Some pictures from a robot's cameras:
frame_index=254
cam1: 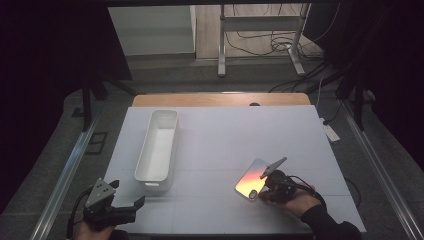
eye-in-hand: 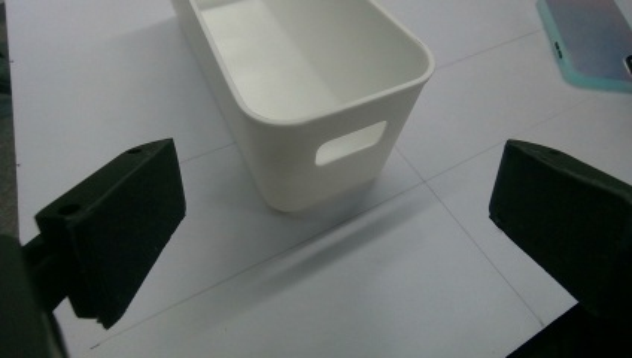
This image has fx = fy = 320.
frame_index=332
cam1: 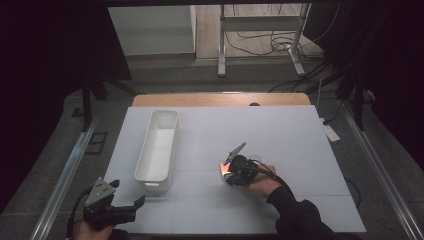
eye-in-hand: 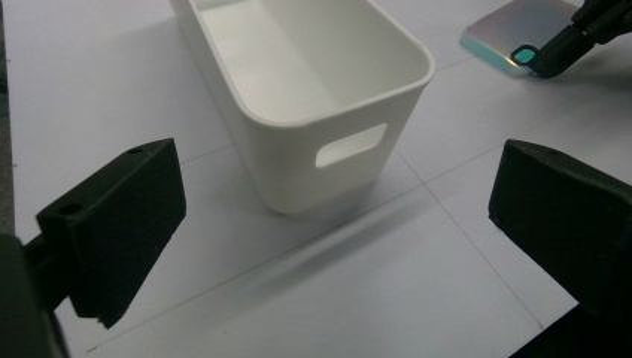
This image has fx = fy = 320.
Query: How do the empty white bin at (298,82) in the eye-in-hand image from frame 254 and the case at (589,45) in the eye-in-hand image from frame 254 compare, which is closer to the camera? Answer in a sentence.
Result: The empty white bin is closer to the camera.
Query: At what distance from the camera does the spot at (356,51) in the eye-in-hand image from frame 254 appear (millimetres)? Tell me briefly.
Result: About 213mm from the camera.
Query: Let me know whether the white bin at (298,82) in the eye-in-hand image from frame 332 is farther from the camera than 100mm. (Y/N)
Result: Y.
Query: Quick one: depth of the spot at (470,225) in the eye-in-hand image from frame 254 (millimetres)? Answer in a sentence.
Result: Its depth is about 213mm.
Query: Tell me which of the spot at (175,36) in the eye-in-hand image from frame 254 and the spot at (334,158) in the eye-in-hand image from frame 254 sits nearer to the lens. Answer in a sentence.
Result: The spot at (334,158) in the eye-in-hand image from frame 254 is closer to the camera.
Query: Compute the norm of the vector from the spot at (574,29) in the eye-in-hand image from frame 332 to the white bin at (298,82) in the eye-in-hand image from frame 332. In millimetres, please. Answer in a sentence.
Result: They're about 239mm apart.
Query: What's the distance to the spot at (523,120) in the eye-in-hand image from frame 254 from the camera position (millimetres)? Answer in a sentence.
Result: The camera is 267mm from the spot at (523,120) in the eye-in-hand image from frame 254.
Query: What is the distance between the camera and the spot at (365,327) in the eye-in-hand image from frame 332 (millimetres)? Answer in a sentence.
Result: That's 178mm.
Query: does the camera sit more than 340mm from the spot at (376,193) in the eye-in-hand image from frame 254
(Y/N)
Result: N.
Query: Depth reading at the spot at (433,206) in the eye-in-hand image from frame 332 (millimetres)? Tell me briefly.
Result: Somewhere near 221mm.
